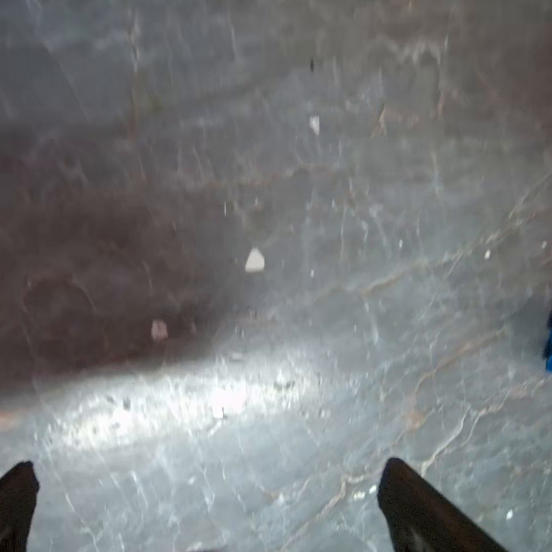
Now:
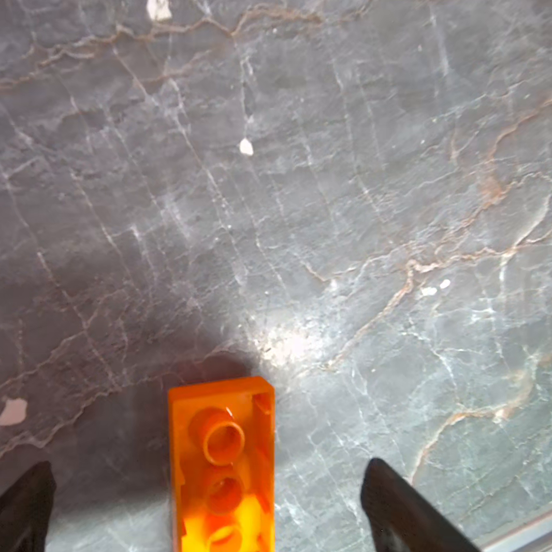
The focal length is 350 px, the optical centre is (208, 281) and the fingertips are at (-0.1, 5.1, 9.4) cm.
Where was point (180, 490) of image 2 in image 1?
out of view
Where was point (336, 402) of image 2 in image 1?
out of view
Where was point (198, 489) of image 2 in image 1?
out of view
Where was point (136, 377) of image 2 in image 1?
out of view
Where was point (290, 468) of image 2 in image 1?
out of view
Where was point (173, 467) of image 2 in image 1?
out of view
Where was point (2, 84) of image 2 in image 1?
[50, 393]
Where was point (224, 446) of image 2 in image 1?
out of view
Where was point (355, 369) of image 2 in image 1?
out of view
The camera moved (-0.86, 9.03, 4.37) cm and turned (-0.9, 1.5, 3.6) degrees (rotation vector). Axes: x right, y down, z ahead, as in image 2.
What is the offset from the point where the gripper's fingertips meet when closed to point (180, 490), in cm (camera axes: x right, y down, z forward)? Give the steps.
Same point in image 1: out of view, so can't triangulate
Estimated depth ≈ 10.3 cm
Right of the camera ≈ -0.8 cm
Down from the camera ≈ 5.8 cm
Offset = (right, down, depth) - fingertips = (-0.8, 5.8, 10.3) - (-0.1, 5.1, 9.4) = (-0.7, 0.7, 0.9) cm
If I closed now, would that point be between the fingertips? maybe
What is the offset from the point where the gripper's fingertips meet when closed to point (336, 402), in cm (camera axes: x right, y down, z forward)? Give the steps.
Same point in image 1: out of view, so can't triangulate
Estimated depth ≈ 13.1 cm
Right of the camera ≈ 4.8 cm
Down from the camera ≈ 4.2 cm
Offset = (right, down, depth) - fingertips = (4.8, 4.2, 13.1) - (-0.1, 5.1, 9.4) = (4.9, -0.9, 3.7) cm
If I closed now, would that point be between the fingertips? no
